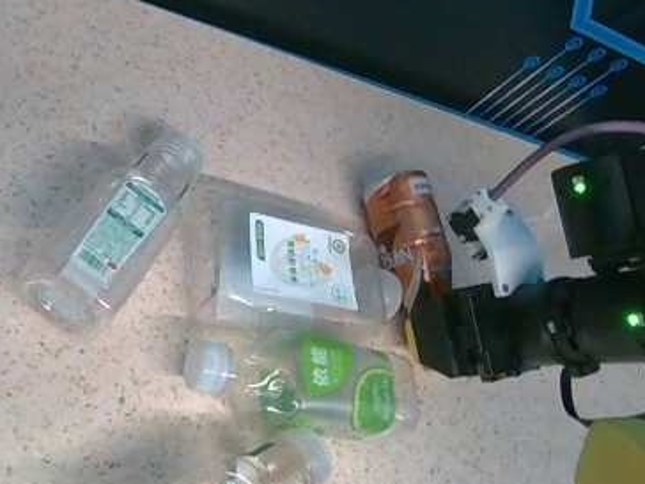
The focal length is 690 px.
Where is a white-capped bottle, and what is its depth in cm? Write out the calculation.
Position in the image: (105, 247)
Endpoints: (85, 199), (155, 258)
Size in the image = sqrt((155 - 85)^2 + (258 - 199)^2) = 92 px
Real size: about 5.6 cm
Depth = focal length * real size / size in the image = 690 * 5.6 / 92 = 42.0 cm
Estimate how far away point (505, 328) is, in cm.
48.2
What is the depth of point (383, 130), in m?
0.69
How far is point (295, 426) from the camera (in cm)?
43.6
